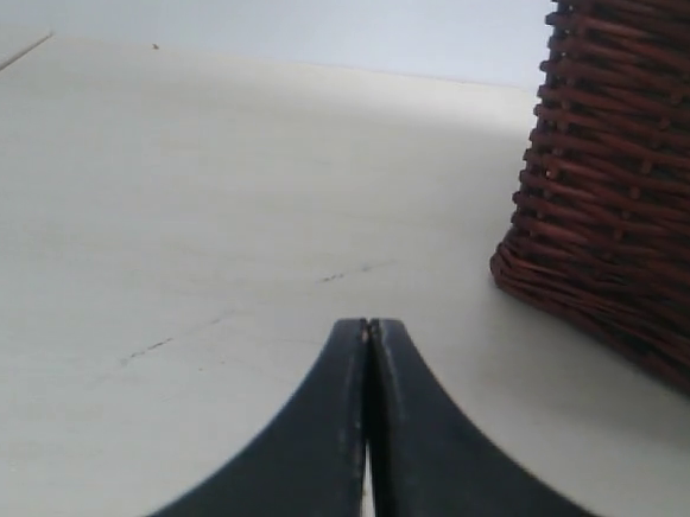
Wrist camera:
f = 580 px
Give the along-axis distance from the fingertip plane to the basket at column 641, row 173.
~14.8 cm
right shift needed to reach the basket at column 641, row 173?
yes
